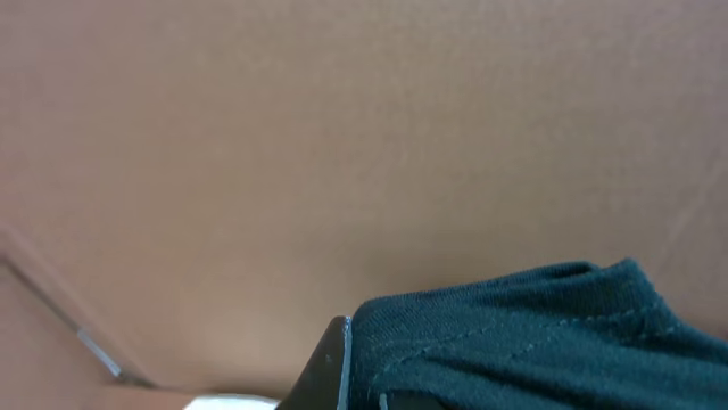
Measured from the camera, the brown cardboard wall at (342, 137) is 301mm away.
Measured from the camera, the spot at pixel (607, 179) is 304mm away.
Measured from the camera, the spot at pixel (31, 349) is 551mm away.
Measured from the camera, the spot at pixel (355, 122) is 291mm away.
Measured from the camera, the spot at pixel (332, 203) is 345mm away.
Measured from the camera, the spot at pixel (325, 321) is 468mm away.
